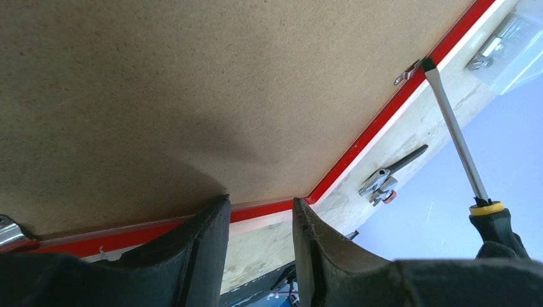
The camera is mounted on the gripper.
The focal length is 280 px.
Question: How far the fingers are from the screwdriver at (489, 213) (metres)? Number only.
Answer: 0.131

